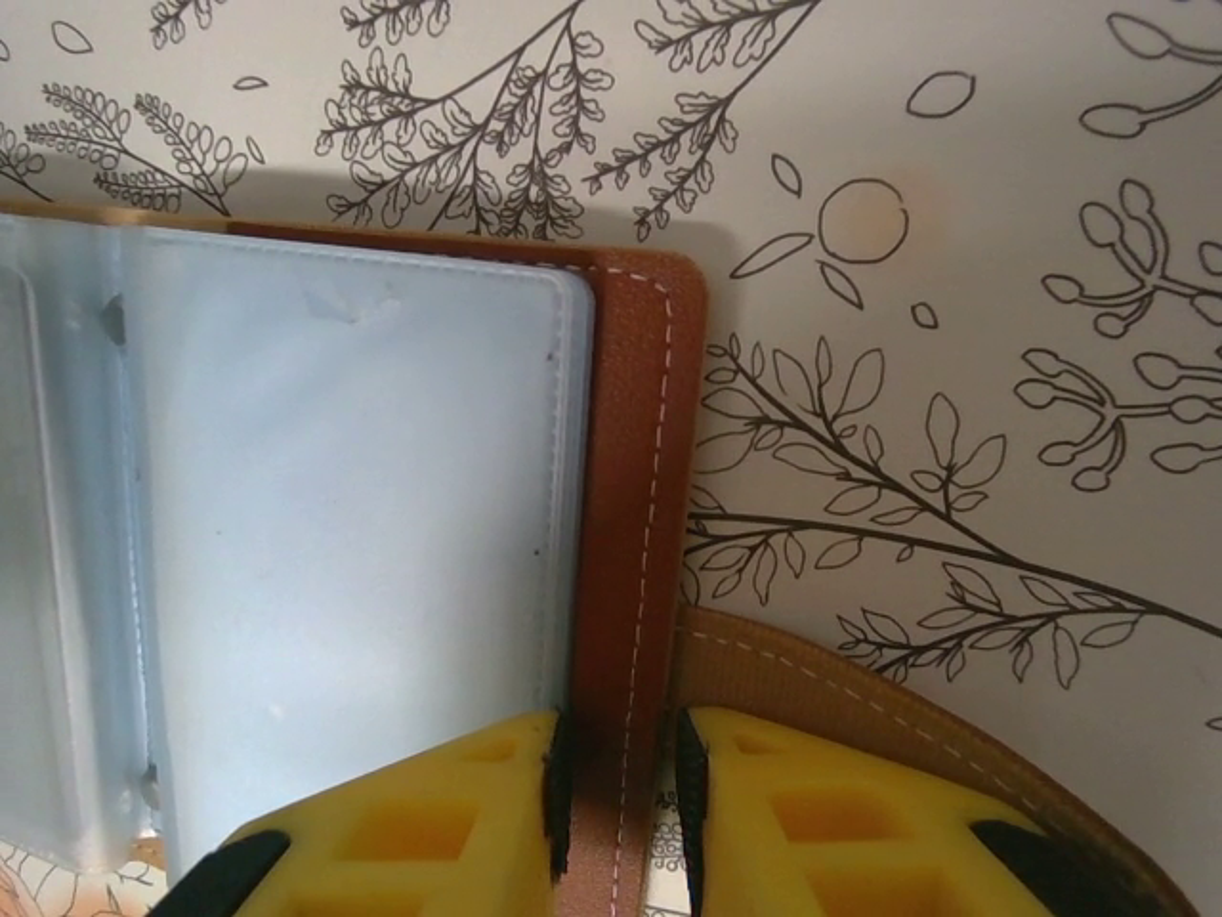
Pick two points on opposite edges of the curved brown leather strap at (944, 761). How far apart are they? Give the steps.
True span ≈ 5.6 cm
Edge pixels: (676, 641), (1144, 852)
Span in the image = sqrt((1144 - 676)^2 + (852 - 641)^2) = 513 px
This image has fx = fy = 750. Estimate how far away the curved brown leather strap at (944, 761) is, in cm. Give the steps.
Distance from the camera = focal length * true span / span in the image = 750 * 5.6 / 513 = 8.2 cm
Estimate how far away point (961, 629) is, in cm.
8.3
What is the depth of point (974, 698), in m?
0.084
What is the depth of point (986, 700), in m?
0.084
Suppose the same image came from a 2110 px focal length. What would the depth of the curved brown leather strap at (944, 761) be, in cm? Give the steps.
Distance from the camera = focal length * true span / span in the image = 2110 * 5.6 / 513 = 23.0 cm
